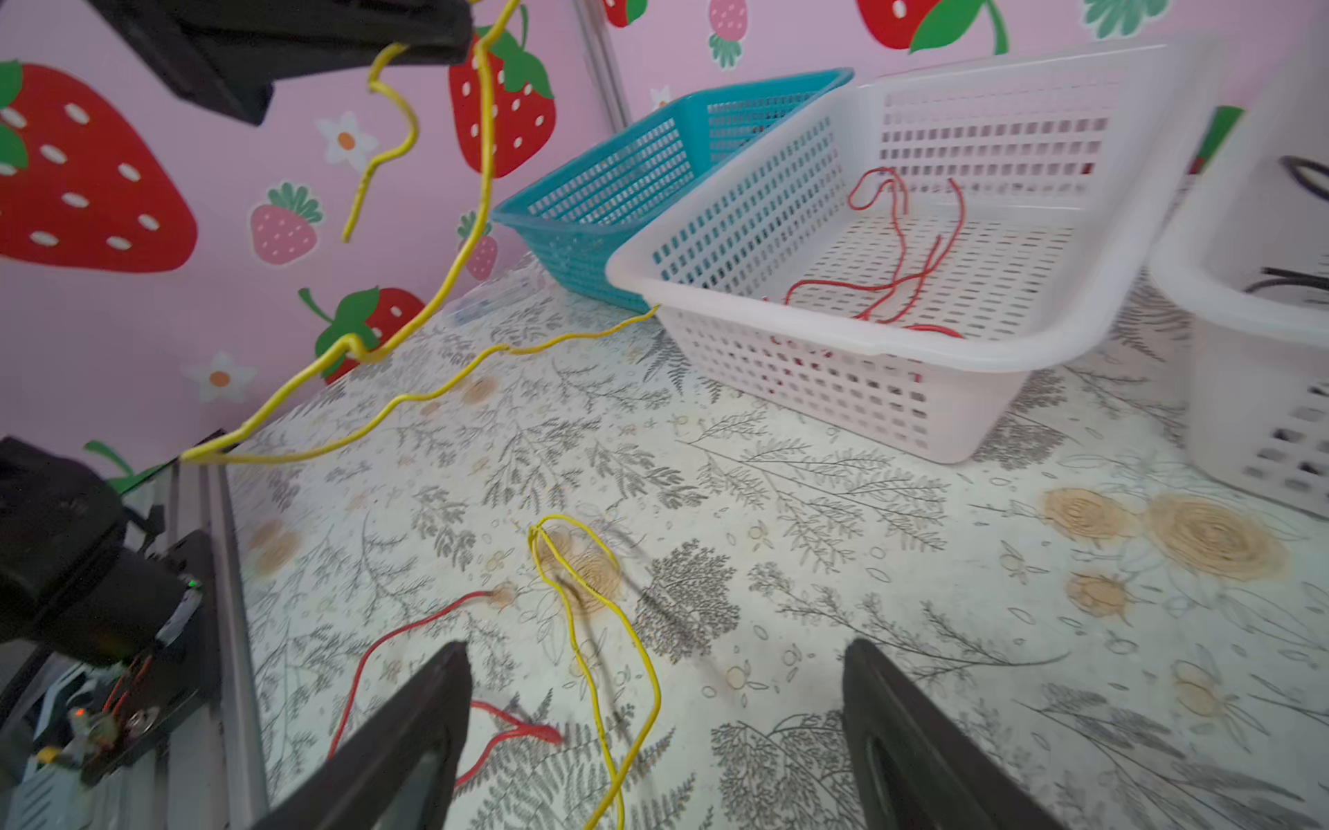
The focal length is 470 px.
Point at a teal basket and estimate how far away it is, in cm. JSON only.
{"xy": [597, 200], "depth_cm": 59.3}
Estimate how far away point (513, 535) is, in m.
0.316
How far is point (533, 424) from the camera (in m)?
0.400
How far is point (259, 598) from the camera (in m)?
0.349
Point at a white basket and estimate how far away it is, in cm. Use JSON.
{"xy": [1063, 140], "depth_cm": 36.2}
